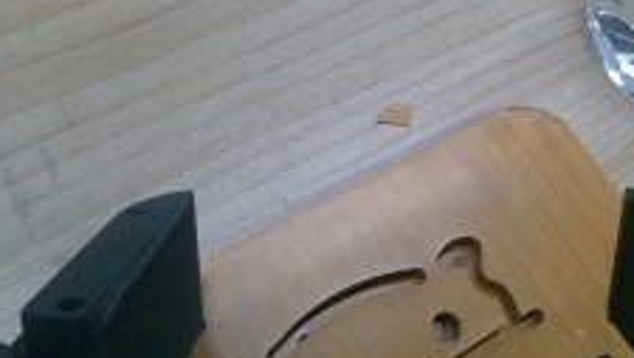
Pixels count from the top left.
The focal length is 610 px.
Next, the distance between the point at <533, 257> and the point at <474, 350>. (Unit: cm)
Around 2.4 centimetres.
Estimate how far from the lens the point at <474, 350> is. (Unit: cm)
Roughly 12.2 centimetres from the viewpoint.
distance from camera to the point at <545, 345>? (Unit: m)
Depth: 0.122 metres.
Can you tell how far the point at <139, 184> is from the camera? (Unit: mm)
It's roughly 135 millimetres from the lens.
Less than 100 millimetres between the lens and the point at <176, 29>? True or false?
false
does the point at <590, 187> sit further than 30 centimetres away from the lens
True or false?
false
